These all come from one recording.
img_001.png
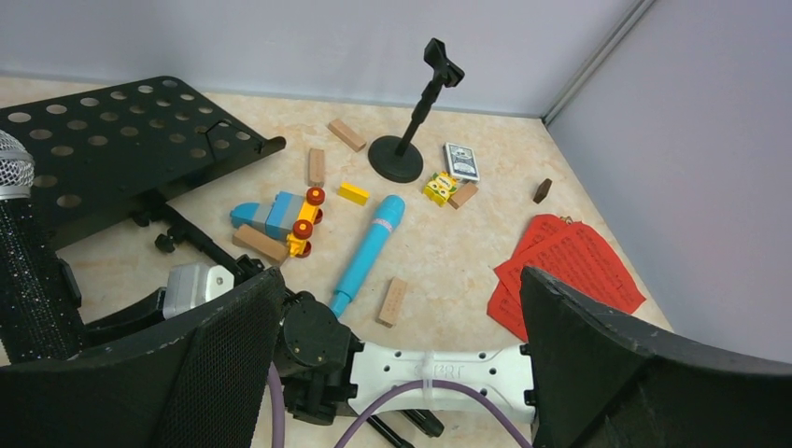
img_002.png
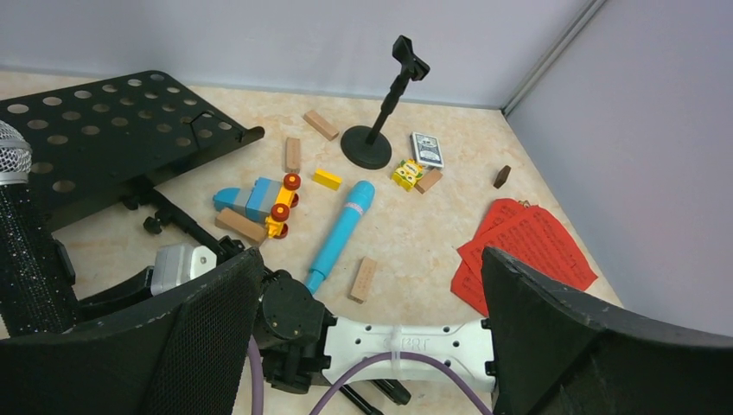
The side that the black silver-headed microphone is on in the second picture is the left.
